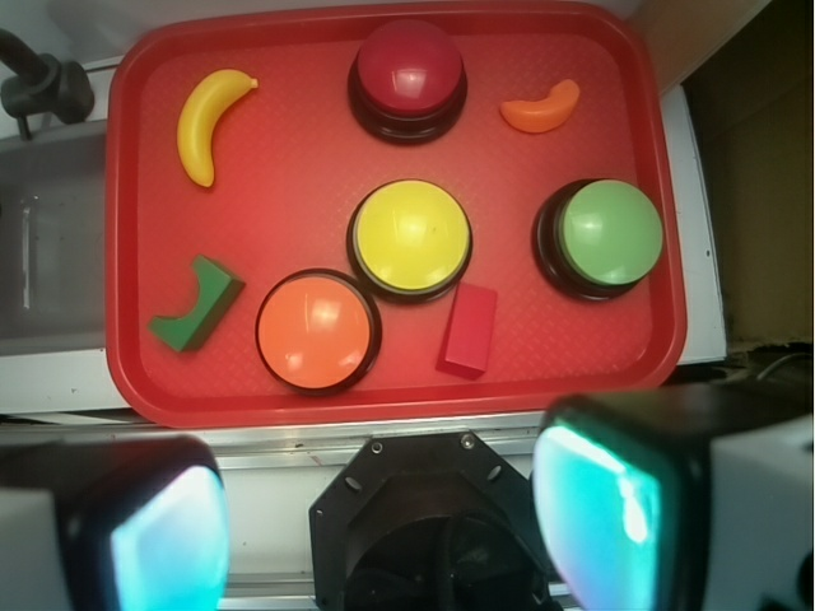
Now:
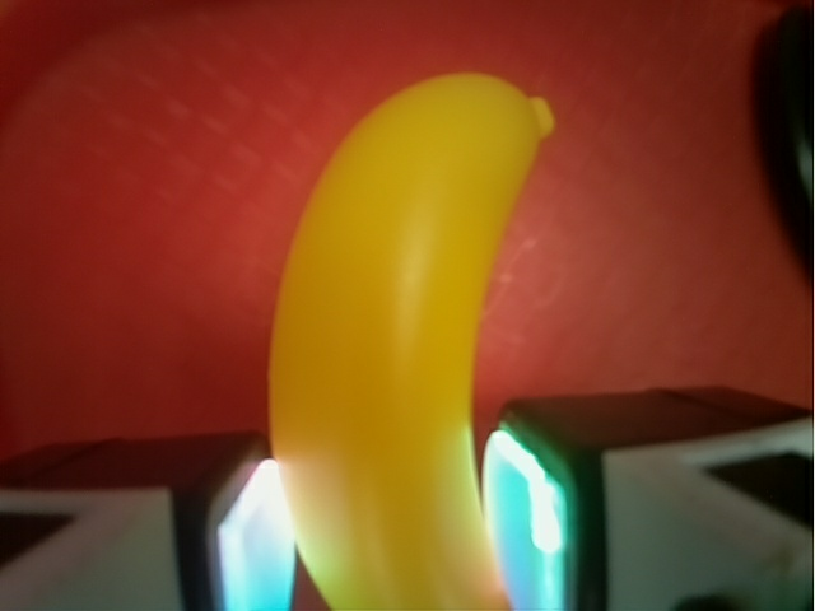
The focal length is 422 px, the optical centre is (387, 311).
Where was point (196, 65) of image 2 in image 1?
[197, 63]
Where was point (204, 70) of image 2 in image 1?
[199, 64]
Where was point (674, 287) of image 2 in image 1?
[310, 124]
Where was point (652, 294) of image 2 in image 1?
[303, 125]
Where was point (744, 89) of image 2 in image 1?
[347, 72]
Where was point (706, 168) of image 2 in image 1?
[327, 94]
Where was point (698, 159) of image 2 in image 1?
[325, 92]
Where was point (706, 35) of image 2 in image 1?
[337, 57]
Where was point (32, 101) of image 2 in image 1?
[155, 67]
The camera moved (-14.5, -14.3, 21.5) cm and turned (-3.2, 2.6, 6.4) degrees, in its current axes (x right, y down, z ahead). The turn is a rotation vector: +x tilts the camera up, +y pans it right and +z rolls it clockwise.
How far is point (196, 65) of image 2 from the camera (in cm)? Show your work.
Same point in image 1: (197, 63)
Lens distortion: too large to triangulate
Estimated depth ≈ 7.7 cm
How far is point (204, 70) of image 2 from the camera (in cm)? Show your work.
Same point in image 1: (199, 64)
Lens distortion: too large to triangulate
Estimated depth ≈ 7.7 cm
